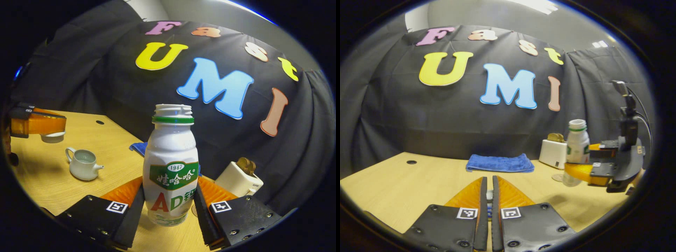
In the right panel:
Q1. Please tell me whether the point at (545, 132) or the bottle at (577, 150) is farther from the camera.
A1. Checking the point at (545, 132) against the bottle at (577, 150), the farther from the camera turns out to be the point at (545, 132).

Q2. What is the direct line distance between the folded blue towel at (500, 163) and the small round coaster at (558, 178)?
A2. The real-world distance between the folded blue towel at (500, 163) and the small round coaster at (558, 178) is approximately 31.2 centimeters.

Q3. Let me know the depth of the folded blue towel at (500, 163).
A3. Seen from the camera, the folded blue towel at (500, 163) lies at a depth of 55.2 centimeters.

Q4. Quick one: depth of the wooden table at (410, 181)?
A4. The camera depth at the wooden table at (410, 181) is 23.6 centimeters.

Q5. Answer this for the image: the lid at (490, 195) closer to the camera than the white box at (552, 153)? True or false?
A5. true

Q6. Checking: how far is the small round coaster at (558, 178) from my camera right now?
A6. Measured from the camera, the small round coaster at (558, 178) is 44.8 centimeters away.

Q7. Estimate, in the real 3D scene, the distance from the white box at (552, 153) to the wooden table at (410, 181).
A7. The white box at (552, 153) and the wooden table at (410, 181) are 72.9 centimeters apart.

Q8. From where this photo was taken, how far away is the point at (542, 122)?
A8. The point at (542, 122) lies at roughly 75.7 centimeters from the camera.

